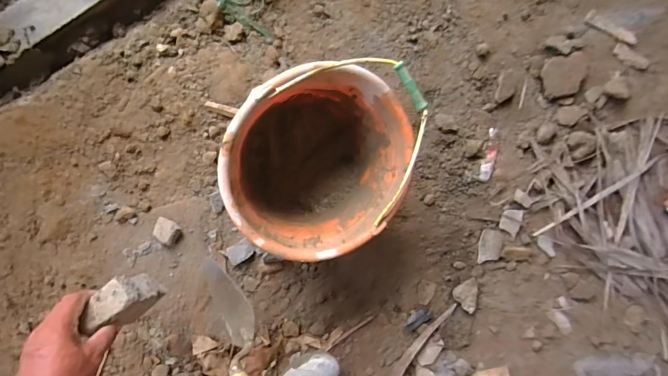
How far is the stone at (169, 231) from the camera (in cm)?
75.4
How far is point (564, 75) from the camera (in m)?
0.874
